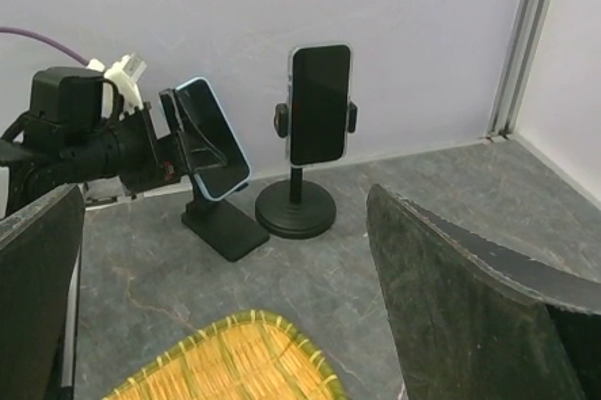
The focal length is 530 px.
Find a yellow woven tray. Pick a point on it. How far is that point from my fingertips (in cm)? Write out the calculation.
Where the fingertips would meet: at (224, 199), depth ≈ 14.9 cm
Yellow woven tray: at (247, 383), depth ≈ 52.4 cm
Forward = object depth − fingertip depth = 52.4 − 14.9 = 37.5 cm
Right of the fingertips ≈ 1.9 cm
Down from the fingertips ≈ 23.5 cm
Distance = √(forward² + right² + down²) = √(37.5² + 1.9² + 23.5²) = 44.3 cm
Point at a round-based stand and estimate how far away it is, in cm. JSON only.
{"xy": [285, 216], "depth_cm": 71.8}
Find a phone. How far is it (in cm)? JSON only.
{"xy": [319, 90], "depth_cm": 60.0}
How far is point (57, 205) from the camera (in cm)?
13.0
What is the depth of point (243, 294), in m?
0.629
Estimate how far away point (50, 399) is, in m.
0.524
